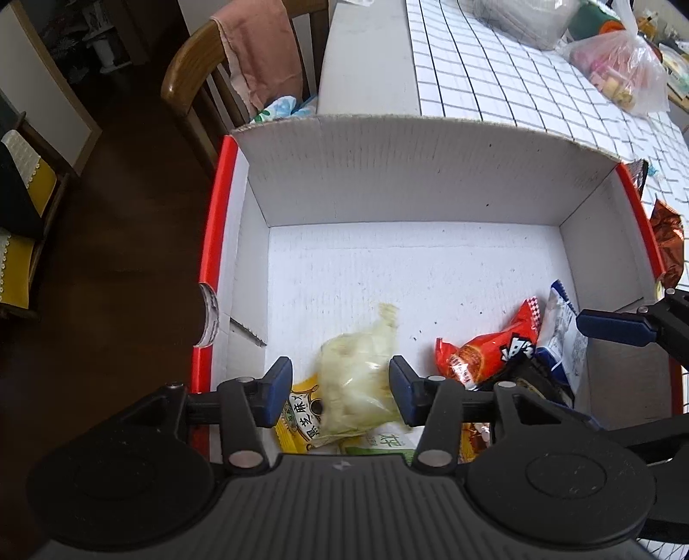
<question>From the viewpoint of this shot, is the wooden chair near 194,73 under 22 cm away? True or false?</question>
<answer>false</answer>
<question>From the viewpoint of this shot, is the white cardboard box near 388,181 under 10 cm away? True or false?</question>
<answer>false</answer>
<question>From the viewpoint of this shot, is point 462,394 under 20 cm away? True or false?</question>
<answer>true</answer>
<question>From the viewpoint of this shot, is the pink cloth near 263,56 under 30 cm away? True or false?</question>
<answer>false</answer>
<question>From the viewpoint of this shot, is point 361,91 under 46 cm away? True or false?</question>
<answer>true</answer>
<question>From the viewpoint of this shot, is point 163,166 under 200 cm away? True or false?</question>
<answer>true</answer>
